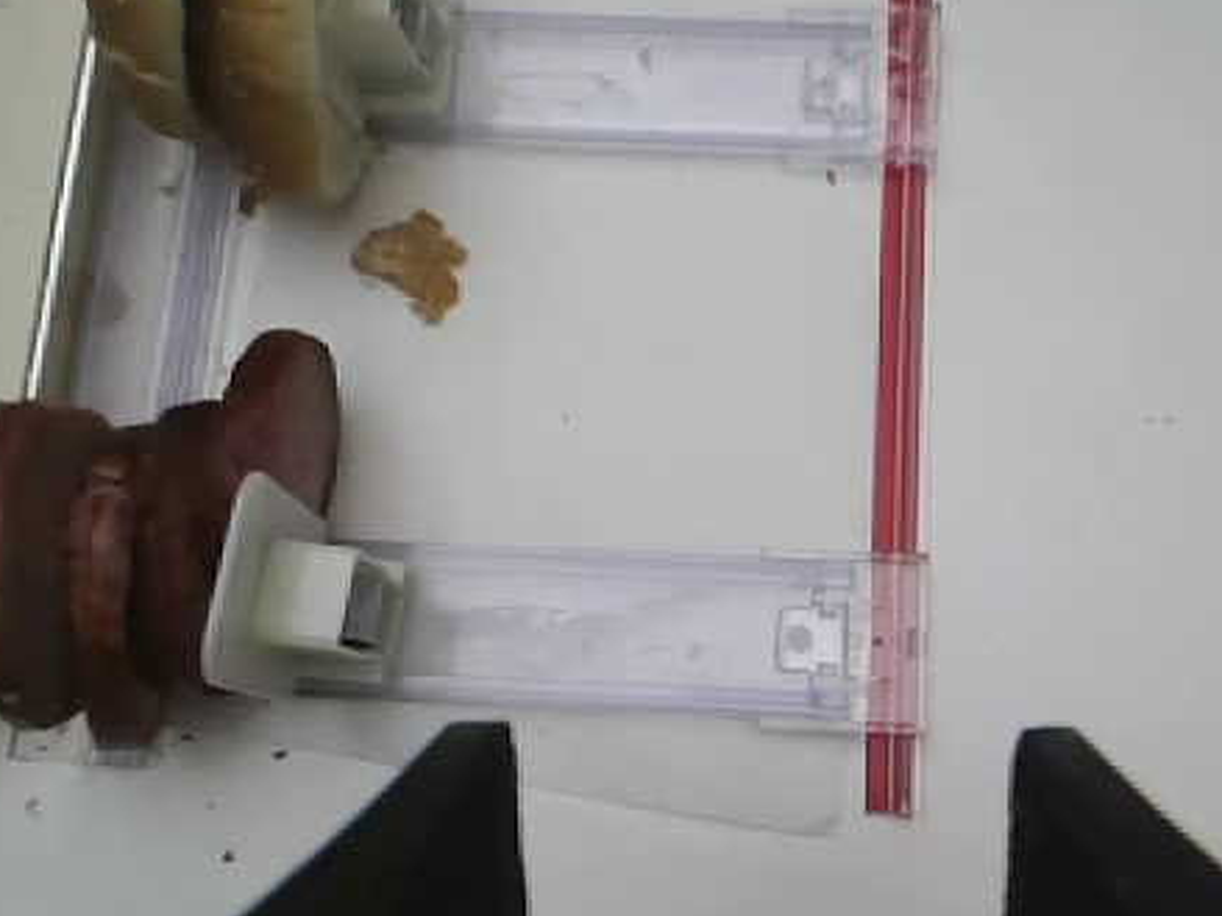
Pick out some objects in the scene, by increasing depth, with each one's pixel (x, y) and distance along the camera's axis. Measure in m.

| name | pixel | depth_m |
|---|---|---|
| white plastic pusher | [800, 641] | 0.295 |
| brown food crumb | [416, 254] | 0.317 |

